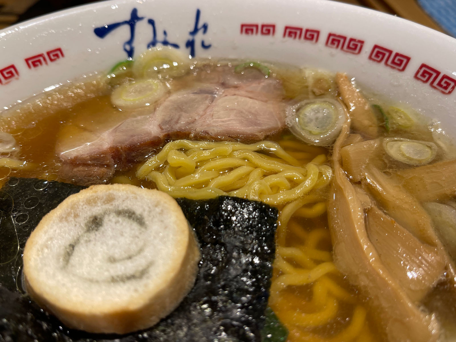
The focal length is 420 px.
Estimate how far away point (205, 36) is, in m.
0.157
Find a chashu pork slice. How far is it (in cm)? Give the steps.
Position in the image: (175, 122)
Opposite edges: (62, 162), (282, 93)
Span in the image = √((282 - 62)² + (162 - 93)²) = 231 px
Actual span ≈ 7.7 cm
Depth = focal length × actual span / span in the image = 420 × 7.7 / 231 = 14.0 cm
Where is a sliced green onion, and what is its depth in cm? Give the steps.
Position in the image: (316, 120)
Opposite edges: (287, 122), (345, 119)
Span in the image = √((345 - 287)² + (122 - 119)²) = 58 px
Actual span ≈ 2.0 cm
Depth = focal length × actual span / span in the image = 420 × 2.0 / 58 = 14.5 cm
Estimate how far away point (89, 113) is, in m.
0.146
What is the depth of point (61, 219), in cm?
10.2
